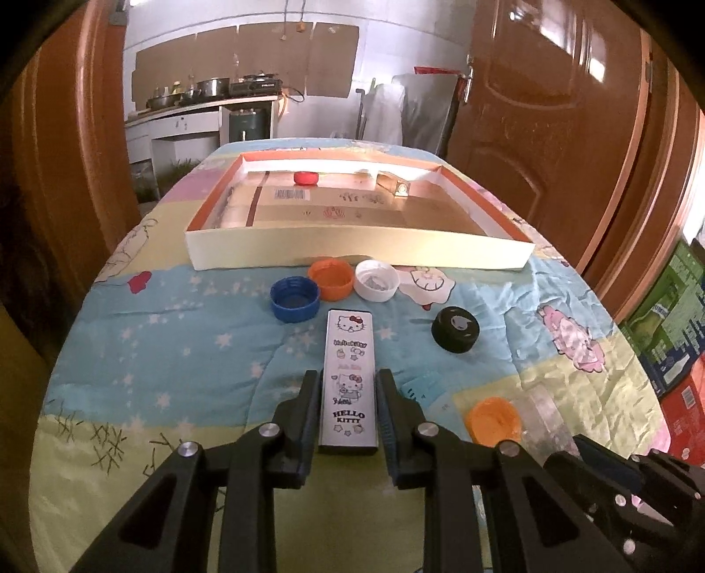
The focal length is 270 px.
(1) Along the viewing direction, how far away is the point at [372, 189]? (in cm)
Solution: About 30.4cm
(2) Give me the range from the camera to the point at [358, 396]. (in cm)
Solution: About 11.6cm
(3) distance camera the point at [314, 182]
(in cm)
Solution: About 29.3cm
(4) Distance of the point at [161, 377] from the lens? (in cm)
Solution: About 11.4cm
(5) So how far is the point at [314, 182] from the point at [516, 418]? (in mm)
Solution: About 301mm
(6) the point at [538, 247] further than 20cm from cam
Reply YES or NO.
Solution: YES
